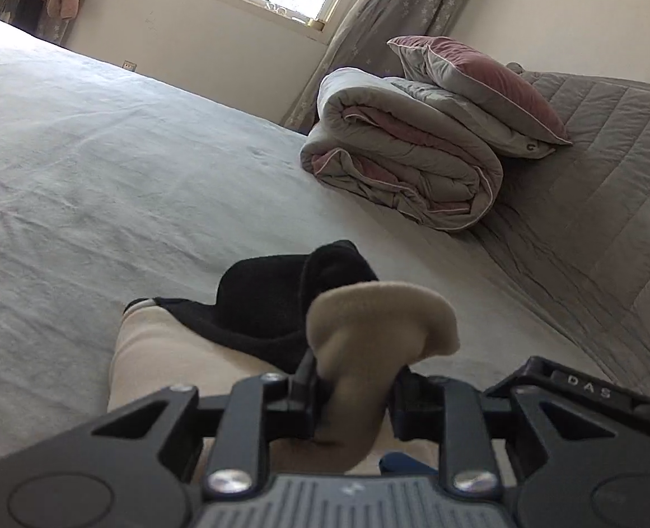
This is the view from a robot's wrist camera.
For the cream garment located at (352, 342) and point (583, 71), which is farther from the camera? point (583, 71)
Is the camera closer to the bed located at (78, 174) than to point (303, 40)? Return a boolean. true
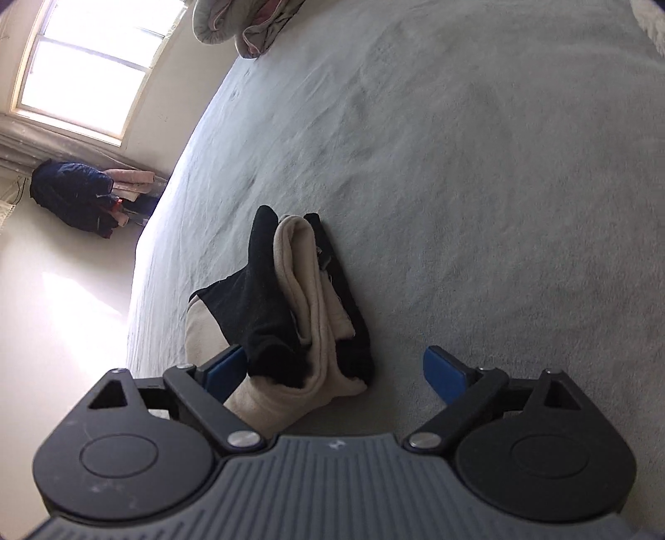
For point (119, 222) and point (522, 227), which is farther from the camera? point (119, 222)
Is the camera closer to point (552, 321) than to point (422, 158)? Return a boolean. true
